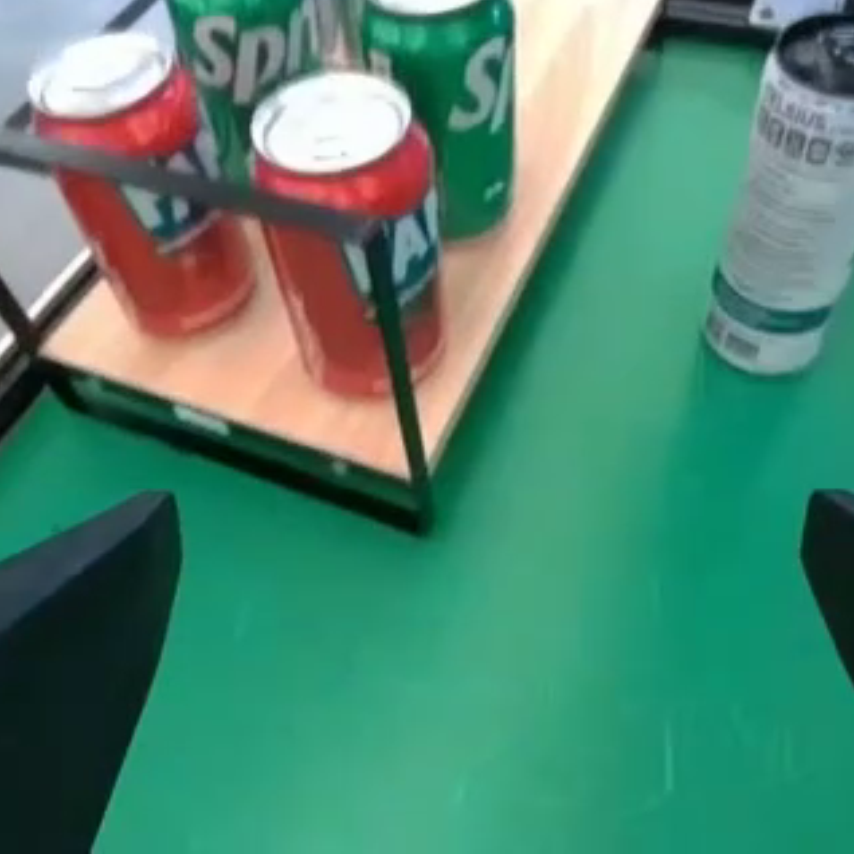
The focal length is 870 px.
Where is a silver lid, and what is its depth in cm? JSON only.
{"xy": [331, 124], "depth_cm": 30.0}
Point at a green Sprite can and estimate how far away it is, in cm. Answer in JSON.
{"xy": [439, 6], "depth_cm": 34.3}
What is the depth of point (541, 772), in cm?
33.2
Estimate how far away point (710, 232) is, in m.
0.499
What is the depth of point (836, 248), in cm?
35.1
